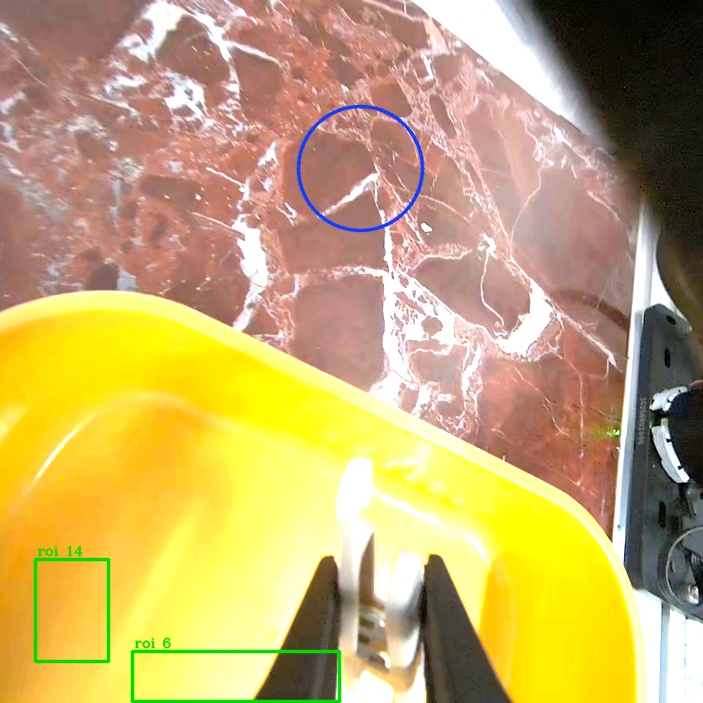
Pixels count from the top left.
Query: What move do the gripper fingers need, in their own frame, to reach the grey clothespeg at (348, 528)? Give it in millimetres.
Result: Left by 7 mm, then up by 17 mm, then back by 2 mm
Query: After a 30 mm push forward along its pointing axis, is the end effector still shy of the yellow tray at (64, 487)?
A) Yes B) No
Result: A
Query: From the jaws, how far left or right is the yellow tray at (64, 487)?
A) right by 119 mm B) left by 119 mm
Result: B
